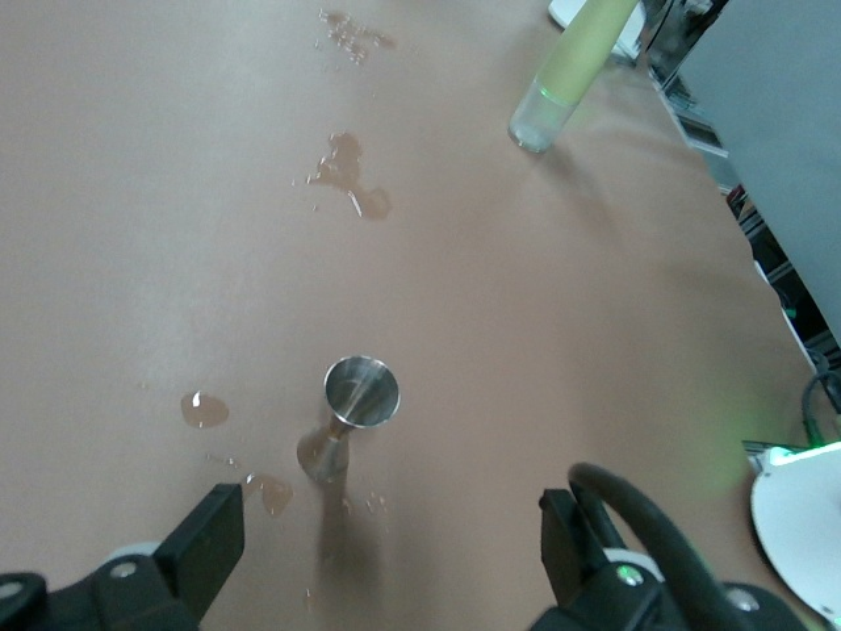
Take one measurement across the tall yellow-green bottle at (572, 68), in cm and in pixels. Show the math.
Physical span ≈ 6.7 cm
Endpoints: (550, 55), (592, 81)
Span in pixels = √((592 − 550)² + (81 − 55)²) = 49 px
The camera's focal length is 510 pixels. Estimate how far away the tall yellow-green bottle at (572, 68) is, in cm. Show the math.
Distance from the camera = focal length × physical span ÷ span in pixels = 510 × 6.7 ÷ 49 = 69.7 cm
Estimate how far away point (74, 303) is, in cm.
39.4
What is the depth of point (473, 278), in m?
0.571
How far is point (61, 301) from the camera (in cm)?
39.1
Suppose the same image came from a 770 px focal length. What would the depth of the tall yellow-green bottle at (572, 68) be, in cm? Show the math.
Distance from the camera = focal length × physical span ÷ span in pixels = 770 × 6.7 ÷ 49 = 105.3 cm
